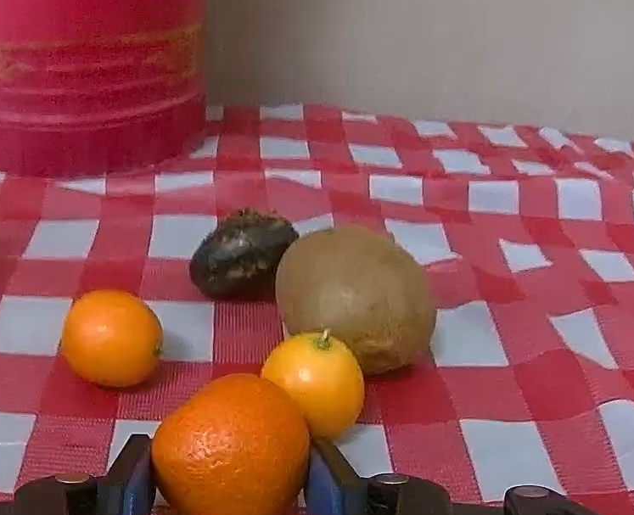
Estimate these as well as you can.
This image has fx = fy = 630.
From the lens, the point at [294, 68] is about 46 cm away.
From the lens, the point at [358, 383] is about 18 cm away.
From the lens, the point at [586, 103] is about 50 cm away.
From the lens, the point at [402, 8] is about 45 cm away.
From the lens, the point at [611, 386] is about 22 cm away.
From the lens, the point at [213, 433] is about 13 cm away.
